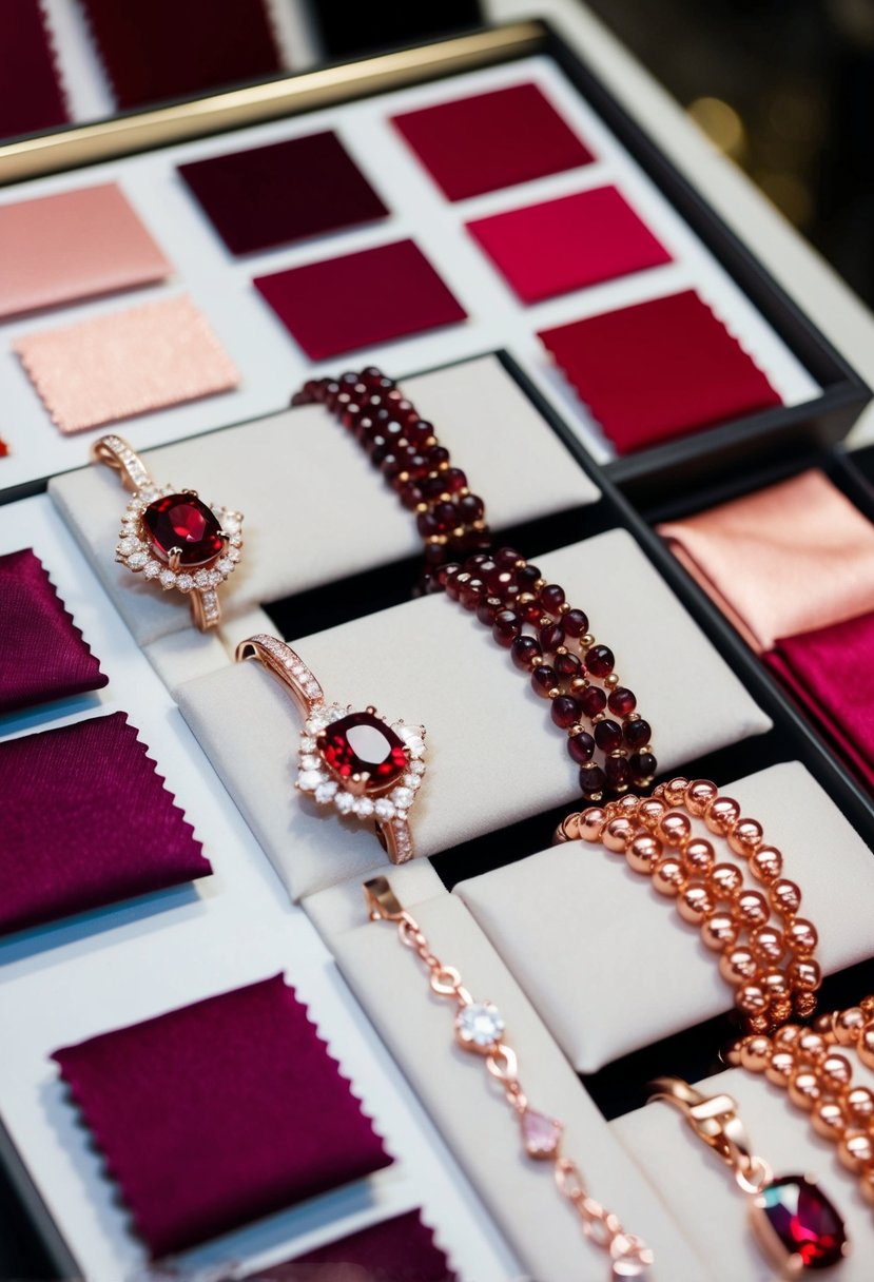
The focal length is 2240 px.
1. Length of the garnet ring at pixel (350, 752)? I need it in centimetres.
That's around 3 centimeters.
